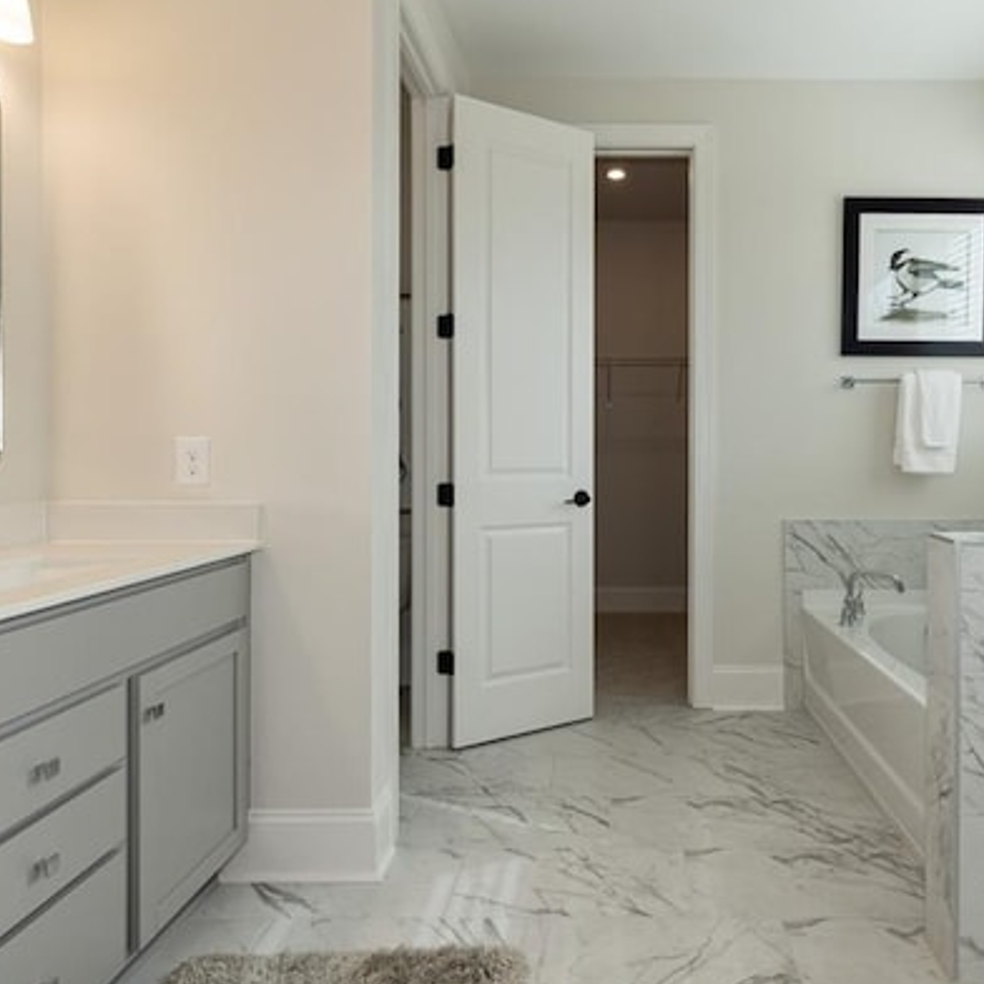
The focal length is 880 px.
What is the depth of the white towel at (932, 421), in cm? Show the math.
Endpoints: (931, 369), (924, 474)
True span ≈ 40.8 cm
Span in pixels = sqrt((931 - 924)^2 + (474 - 369)^2) = 105 px
Distance from the camera = focal length * true span / span in pixels = 880 * 40.8 / 105 = 341.9 cm
